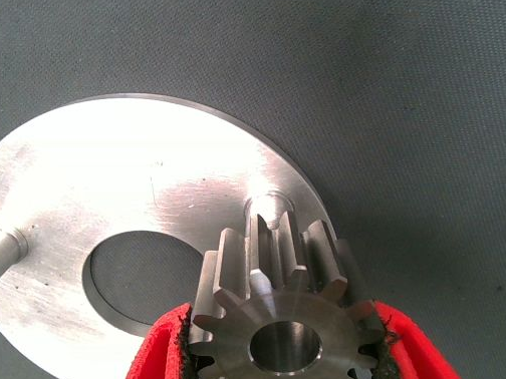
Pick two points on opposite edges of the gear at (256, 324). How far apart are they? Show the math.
Actual size: about 3.5 cm
Edge pixels: (195, 354), (347, 282)
Size in pixels = sqrt((347 - 195)^2 + (354 - 282)^2) = 168 px
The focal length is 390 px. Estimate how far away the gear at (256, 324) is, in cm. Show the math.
Distance from the camera = focal length * actual size / size in pixels = 390 * 3.5 / 168 = 8.1 cm
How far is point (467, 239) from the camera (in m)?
0.134
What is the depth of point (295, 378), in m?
0.084
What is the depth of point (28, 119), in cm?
11.7
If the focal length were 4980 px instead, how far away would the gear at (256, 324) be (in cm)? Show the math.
Distance from the camera = focal length * actual size / size in pixels = 4980 * 3.5 / 168 = 103.8 cm
